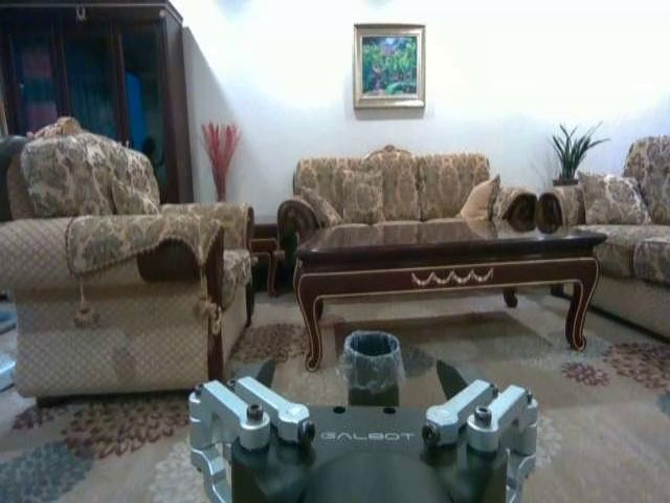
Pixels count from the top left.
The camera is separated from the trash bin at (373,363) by 1257 mm.
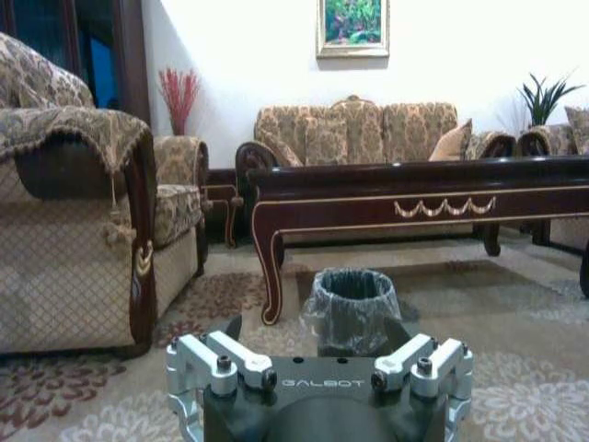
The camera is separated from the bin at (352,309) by 730 mm.
